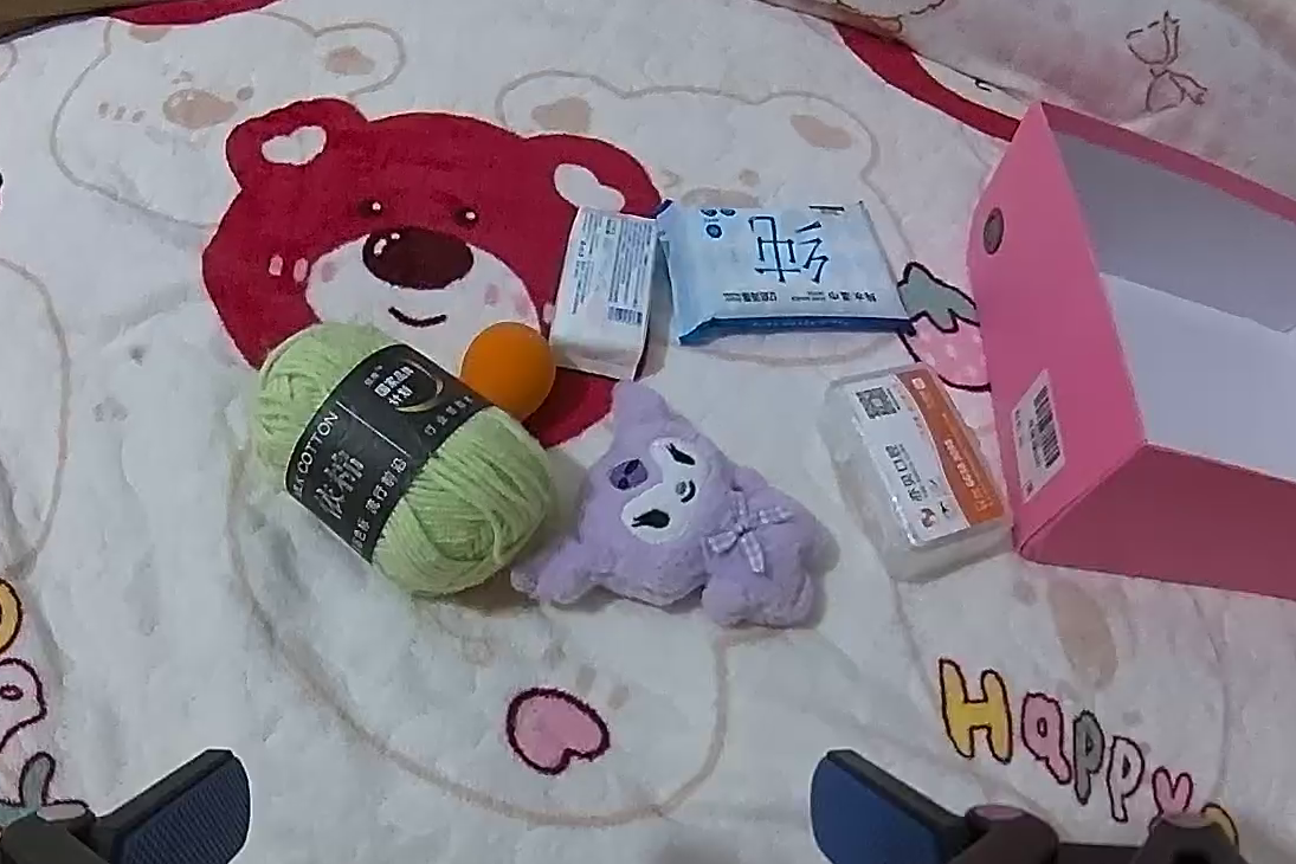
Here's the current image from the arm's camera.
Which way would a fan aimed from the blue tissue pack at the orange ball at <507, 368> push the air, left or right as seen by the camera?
left
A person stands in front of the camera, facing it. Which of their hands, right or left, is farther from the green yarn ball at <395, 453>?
left
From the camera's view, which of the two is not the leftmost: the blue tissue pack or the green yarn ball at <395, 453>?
the blue tissue pack
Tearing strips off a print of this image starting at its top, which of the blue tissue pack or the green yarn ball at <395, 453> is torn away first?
the blue tissue pack
